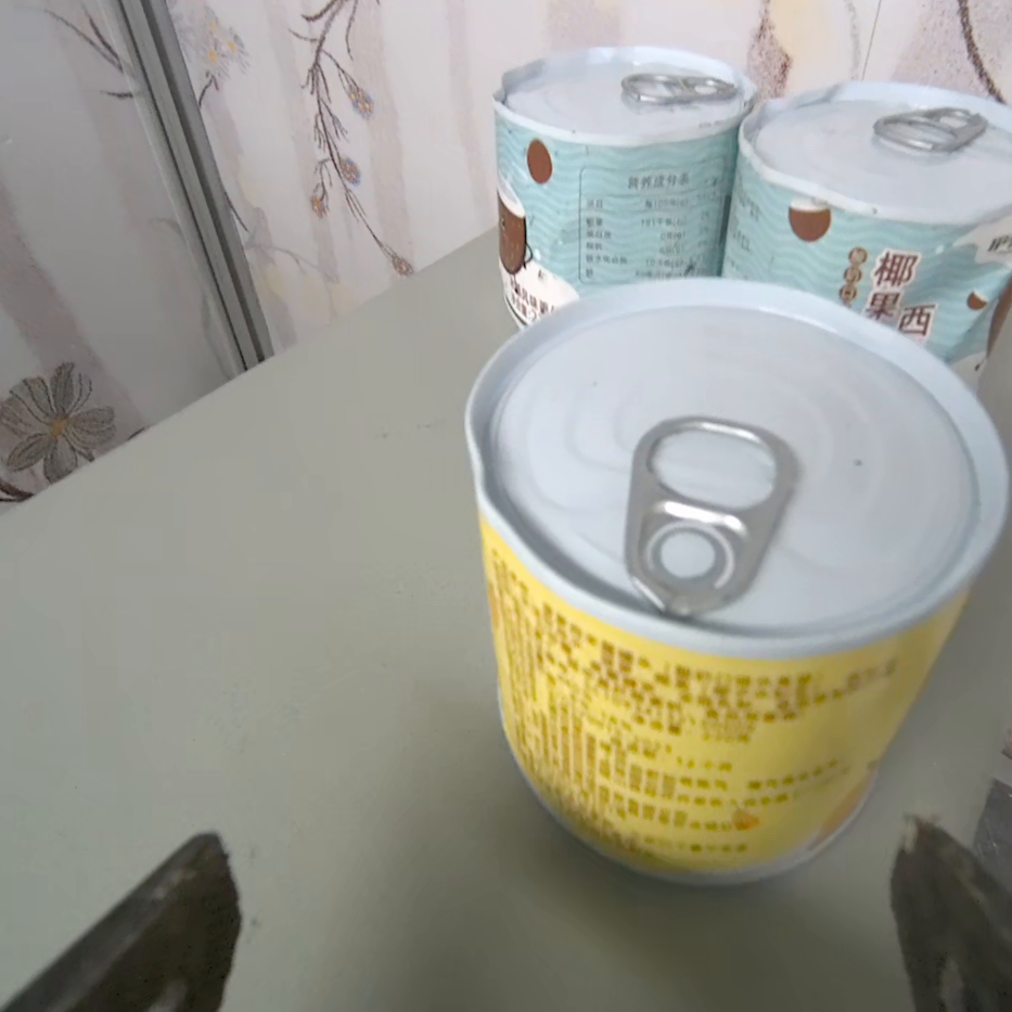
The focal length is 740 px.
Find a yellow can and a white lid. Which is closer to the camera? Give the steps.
Yellow can: pixel (746, 481), depth ≈ 10.0 cm
White lid: pixel (754, 355), depth ≈ 12.2 cm
Comparison: 10.0 < 12.2
Closer to the camera: yellow can
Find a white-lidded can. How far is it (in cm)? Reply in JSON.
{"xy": [616, 124], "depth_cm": 19.4}
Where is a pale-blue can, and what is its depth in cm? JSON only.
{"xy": [898, 182], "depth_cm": 16.8}
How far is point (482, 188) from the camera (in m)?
0.56
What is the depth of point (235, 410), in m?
0.21
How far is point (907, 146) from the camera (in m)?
0.18
